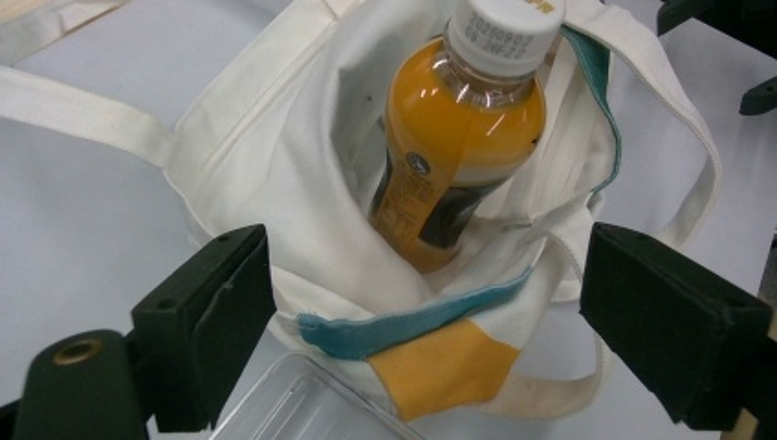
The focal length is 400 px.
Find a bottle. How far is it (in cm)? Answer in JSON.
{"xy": [464, 105], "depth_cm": 12.6}
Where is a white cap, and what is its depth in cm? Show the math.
Location: (503, 32)
Opposite edges: (448, 38), (554, 38)
Span in pixels = 554 − 448 = 106 px
Real span ≈ 2.9 cm
Depth = focal length × real span ÷ span in pixels = 400 × 2.9 ÷ 106 = 10.9 cm
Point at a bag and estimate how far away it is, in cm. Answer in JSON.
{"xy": [314, 107], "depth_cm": 18.5}
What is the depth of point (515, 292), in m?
0.15
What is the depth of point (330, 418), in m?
0.20
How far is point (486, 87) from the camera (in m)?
0.12
